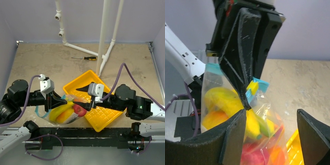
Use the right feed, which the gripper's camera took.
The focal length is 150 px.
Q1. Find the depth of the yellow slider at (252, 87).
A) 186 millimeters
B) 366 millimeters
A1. A) 186 millimeters

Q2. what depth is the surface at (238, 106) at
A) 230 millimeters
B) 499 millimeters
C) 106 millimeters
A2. A) 230 millimeters

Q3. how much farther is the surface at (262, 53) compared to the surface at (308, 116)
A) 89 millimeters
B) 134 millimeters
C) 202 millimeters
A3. A) 89 millimeters

